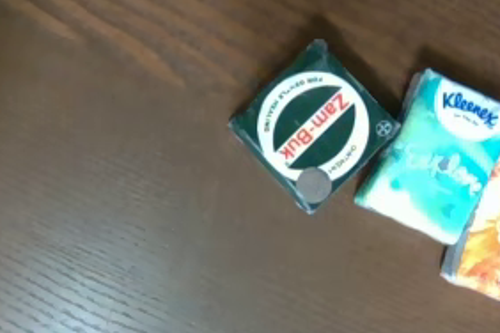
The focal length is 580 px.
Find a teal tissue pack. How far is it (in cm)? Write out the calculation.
Pixel: (422, 188)
Opposite edges: (405, 223), (470, 89)
Apparent span = sqrt((470 - 405)^2 + (223 - 89)^2) = 149 px
Real span: about 7.3 cm
Depth = focal length * real span / apparent span = 580 * 7.3 / 149 = 28.4 cm
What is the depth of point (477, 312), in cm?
31.4
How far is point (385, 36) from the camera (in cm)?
30.6
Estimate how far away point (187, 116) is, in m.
0.311
